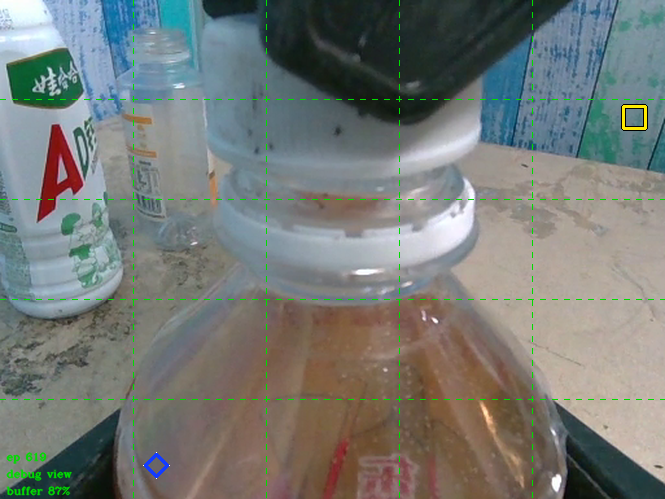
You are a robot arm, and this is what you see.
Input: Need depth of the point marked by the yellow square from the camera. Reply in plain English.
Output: Measured from the camera, the point marked by the yellow square is 585 mm away.
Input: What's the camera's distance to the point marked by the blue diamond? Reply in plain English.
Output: From the lens, the point marked by the blue diamond is about 63 mm away.
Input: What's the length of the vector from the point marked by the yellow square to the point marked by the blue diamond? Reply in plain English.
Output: Between the point marked by the yellow square and the point marked by the blue diamond, the distance is 670 mm.
